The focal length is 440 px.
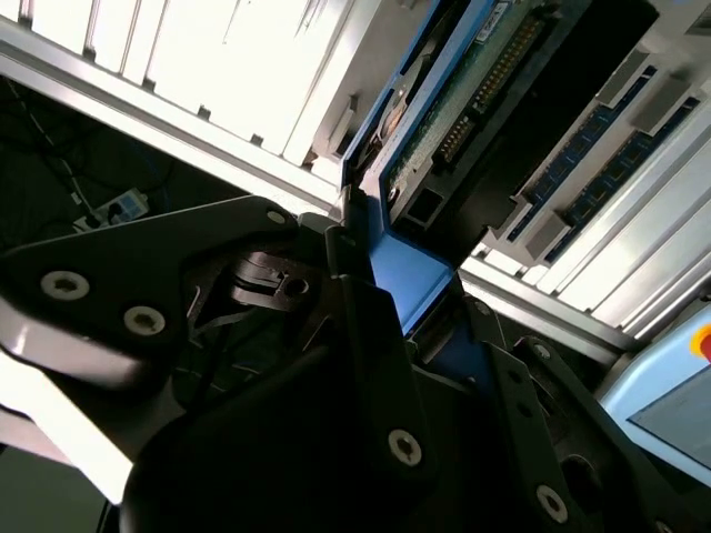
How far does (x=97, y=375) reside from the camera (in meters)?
0.064

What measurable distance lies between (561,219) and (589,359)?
18.0 cm

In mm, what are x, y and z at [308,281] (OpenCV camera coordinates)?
(-12, 4, 111)

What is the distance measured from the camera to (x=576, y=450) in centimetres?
10.0

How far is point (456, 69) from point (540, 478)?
0.120 meters

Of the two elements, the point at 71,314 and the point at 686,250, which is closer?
the point at 71,314

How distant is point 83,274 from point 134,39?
0.275 meters

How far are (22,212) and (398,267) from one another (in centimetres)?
147.7

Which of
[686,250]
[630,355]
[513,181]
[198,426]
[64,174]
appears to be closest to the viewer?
[198,426]

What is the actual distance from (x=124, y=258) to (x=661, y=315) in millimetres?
446

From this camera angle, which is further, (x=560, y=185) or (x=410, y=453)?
(x=560, y=185)

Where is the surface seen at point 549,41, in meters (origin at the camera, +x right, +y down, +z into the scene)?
(0.044, -0.051, 0.099)

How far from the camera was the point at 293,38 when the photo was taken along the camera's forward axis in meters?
0.279

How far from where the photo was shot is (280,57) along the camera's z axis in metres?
0.285

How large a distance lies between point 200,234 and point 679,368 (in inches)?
17.04

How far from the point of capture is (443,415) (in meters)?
0.084

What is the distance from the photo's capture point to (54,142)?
3.747ft

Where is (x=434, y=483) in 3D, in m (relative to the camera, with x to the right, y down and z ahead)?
(0.012, 0.032, 0.063)

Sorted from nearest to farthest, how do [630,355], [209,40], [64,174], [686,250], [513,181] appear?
1. [513,181]
2. [209,40]
3. [686,250]
4. [630,355]
5. [64,174]

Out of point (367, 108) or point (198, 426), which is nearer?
point (198, 426)

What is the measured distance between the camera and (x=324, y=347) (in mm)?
87

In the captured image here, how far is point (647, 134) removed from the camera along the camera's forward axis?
287 mm

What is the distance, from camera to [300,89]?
11.62 inches
